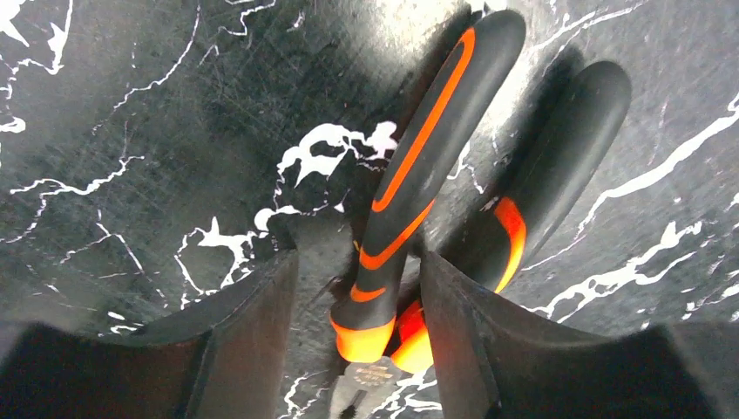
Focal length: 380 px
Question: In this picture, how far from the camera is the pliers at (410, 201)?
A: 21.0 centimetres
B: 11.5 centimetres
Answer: B: 11.5 centimetres

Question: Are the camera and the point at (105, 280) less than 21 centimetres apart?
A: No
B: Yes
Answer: B: Yes

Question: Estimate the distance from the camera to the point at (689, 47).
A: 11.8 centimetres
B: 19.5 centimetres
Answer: A: 11.8 centimetres

